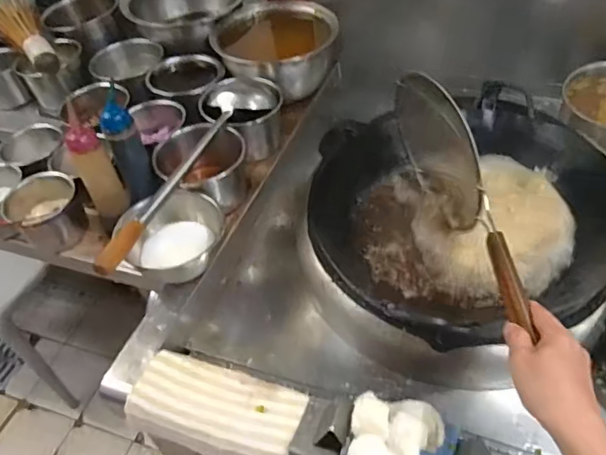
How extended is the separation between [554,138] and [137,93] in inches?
32.62

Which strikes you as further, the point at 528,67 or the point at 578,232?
the point at 528,67

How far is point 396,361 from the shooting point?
784 millimetres

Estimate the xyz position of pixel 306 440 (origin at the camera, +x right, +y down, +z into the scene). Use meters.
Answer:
(0.004, 0.261, 0.658)

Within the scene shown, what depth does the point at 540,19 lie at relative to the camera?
4.640 ft

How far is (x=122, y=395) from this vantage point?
75.2 cm

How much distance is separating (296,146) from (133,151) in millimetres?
407

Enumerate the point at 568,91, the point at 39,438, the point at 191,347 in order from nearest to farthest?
the point at 191,347
the point at 568,91
the point at 39,438

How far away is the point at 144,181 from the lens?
96.8cm

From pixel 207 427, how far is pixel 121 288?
53.39 inches

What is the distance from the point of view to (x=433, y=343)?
733mm

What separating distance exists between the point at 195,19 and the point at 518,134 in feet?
2.608

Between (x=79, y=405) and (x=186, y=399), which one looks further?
(x=79, y=405)

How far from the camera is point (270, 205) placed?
3.604ft

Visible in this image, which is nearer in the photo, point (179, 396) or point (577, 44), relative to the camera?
point (179, 396)

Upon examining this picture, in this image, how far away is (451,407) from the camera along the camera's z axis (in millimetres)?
750

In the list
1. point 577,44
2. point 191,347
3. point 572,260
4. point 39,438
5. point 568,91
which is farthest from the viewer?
point 39,438

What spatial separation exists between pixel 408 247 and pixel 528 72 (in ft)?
2.521

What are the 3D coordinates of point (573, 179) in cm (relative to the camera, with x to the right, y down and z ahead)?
(42.0, -7.5, 82.0)

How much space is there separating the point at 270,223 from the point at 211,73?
363mm

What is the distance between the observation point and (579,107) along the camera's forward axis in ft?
3.230

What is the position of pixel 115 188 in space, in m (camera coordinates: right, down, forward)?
(-0.320, -0.067, 0.929)

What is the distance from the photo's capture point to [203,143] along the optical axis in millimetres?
949
